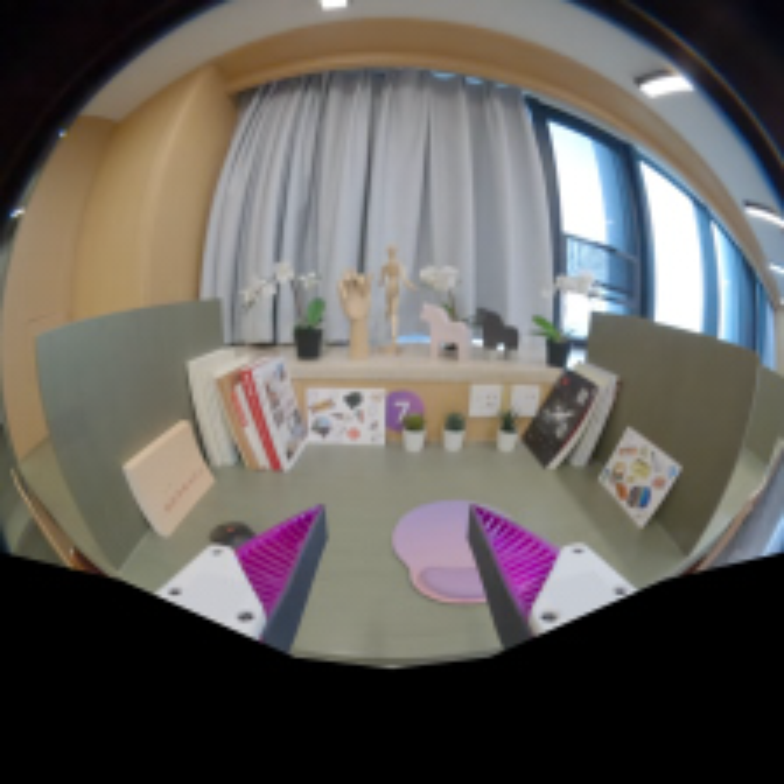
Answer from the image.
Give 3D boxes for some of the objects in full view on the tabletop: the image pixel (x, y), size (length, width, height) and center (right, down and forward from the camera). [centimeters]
purple mouse pad: [432, 544], [23.1, 14.0, 2.0], [7.1, 25.0, 45.7] cm

